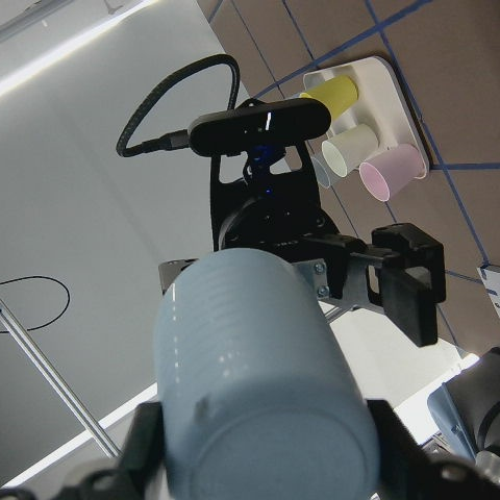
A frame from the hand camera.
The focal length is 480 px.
What is the real-world size of the IKEA cup at x=385, y=172 at its longest? Round it.
roughly 10 cm
Report the depth value at the IKEA cup at x=385, y=172. Round it.
roughly 79 cm
Estimate the IKEA cup at x=385, y=172's real width, not how big it looks in the image. Round it.
roughly 7 cm
